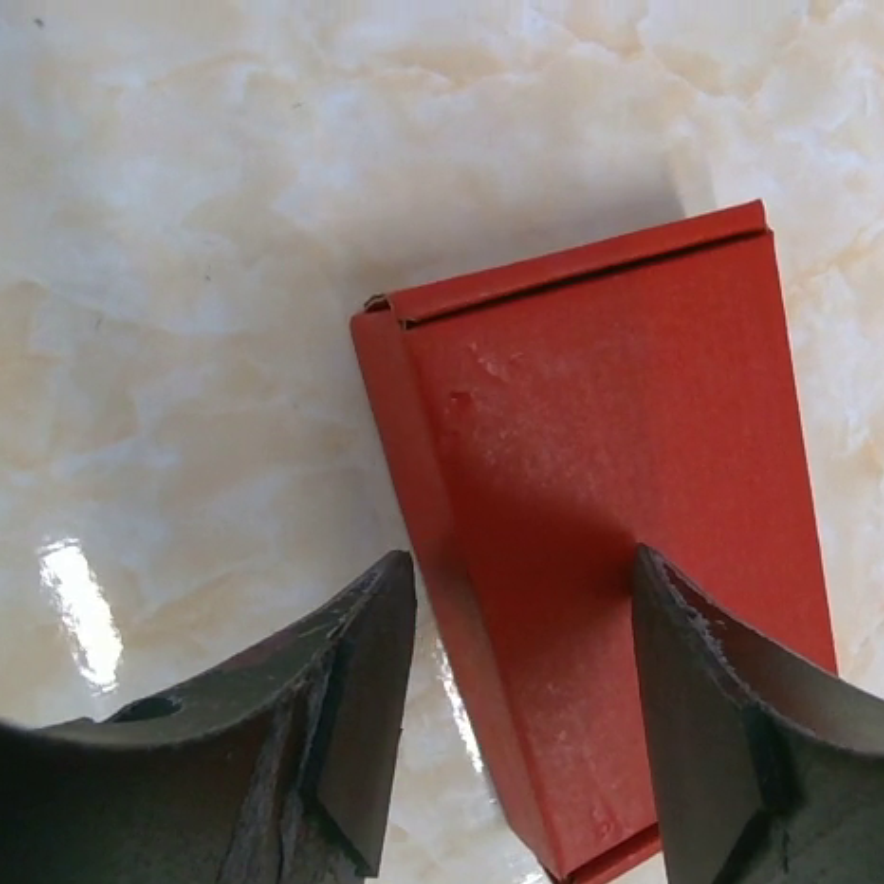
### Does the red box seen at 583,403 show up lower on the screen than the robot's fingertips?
no

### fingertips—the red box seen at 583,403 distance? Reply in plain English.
roughly 35 mm

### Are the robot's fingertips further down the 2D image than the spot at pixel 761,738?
no

